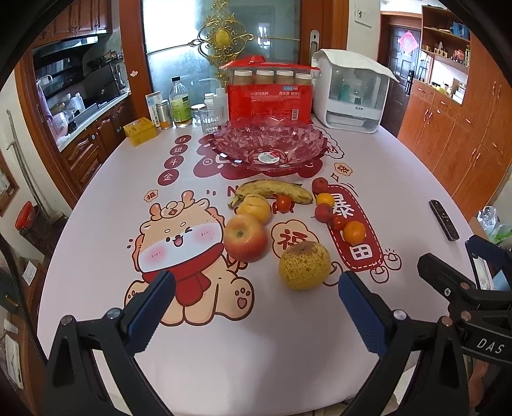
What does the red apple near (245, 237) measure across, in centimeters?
I'd say 6.4 centimeters.
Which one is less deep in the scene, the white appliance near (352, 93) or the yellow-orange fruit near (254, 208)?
The yellow-orange fruit is the nearer one.
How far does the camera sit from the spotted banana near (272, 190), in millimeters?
It's roughly 366 millimeters from the lens.
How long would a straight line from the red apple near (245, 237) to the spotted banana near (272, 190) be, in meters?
Looks like 0.132 meters.
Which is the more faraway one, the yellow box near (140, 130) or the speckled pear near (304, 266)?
My answer is the yellow box.
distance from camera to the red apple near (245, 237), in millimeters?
Its depth is about 269 millimeters.
